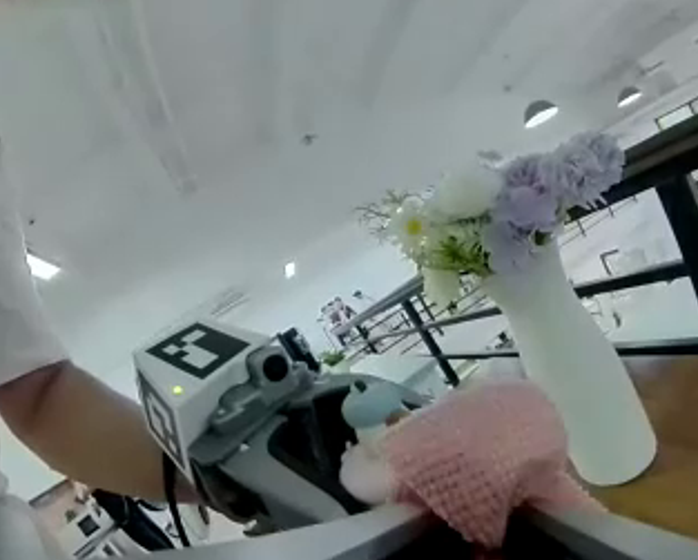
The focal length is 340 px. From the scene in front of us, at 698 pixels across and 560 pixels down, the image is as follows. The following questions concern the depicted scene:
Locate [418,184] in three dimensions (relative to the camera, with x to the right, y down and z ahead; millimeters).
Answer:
(981, -1478, 5123)

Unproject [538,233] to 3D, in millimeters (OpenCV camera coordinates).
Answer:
(128, -37, 211)

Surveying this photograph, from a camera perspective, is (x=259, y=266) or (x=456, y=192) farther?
(x=259, y=266)

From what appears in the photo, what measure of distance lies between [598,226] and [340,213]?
5.021 metres

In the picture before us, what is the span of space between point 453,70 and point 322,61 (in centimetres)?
207.3

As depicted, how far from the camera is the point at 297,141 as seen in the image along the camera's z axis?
471.8 centimetres

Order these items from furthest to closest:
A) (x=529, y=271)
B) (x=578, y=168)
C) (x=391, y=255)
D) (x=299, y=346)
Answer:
(x=391, y=255) → (x=299, y=346) → (x=529, y=271) → (x=578, y=168)

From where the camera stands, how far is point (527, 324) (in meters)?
0.241

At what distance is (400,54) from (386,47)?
27.0cm

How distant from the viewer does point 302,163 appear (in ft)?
15.615

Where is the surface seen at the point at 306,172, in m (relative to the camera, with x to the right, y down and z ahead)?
(-0.608, -1.428, 4.794)

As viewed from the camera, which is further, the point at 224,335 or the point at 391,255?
the point at 391,255

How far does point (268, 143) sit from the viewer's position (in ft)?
15.210

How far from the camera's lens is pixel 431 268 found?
0.865 ft

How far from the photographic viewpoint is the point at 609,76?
16.085ft

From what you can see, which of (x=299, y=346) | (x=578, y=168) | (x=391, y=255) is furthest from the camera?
(x=391, y=255)

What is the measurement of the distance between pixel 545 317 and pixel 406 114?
5.376m

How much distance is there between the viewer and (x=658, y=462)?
195 mm

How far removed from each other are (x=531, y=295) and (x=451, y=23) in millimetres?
4742

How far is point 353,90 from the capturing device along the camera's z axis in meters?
4.410

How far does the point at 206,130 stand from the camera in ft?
12.710

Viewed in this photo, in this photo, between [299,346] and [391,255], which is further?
[391,255]

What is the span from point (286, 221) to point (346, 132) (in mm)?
1467
